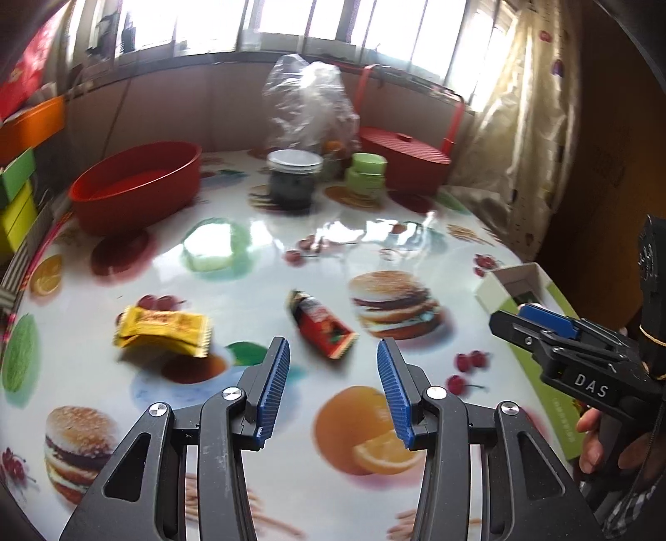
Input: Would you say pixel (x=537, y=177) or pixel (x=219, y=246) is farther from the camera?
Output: Pixel (x=537, y=177), it's more distant.
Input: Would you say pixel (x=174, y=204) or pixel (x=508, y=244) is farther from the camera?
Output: Pixel (x=508, y=244), it's more distant.
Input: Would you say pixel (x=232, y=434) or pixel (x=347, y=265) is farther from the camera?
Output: Pixel (x=347, y=265), it's more distant.
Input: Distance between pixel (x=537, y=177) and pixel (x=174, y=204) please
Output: About 87.4cm, straight-line.
